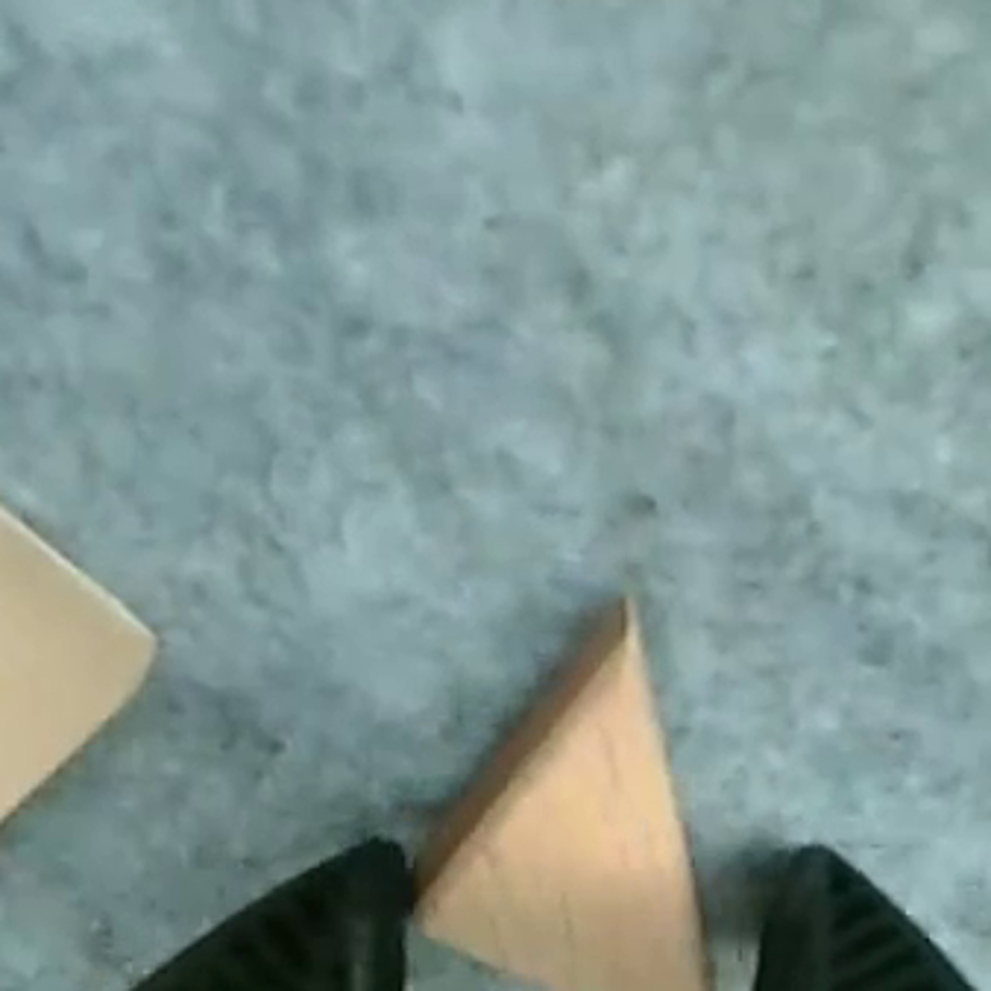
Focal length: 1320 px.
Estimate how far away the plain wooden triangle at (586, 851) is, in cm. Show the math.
Actual span ≈ 2.4 cm
Endpoints: (416, 891), (685, 829)
Span in the image = √((685 − 416)² + (891 − 829)²) = 276 px
Distance = focal length × actual span ÷ span in the image = 1320 × 2.4 ÷ 276 = 11.5 cm
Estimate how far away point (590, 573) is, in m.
0.104
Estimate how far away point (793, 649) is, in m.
0.106
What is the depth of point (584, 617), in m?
0.106
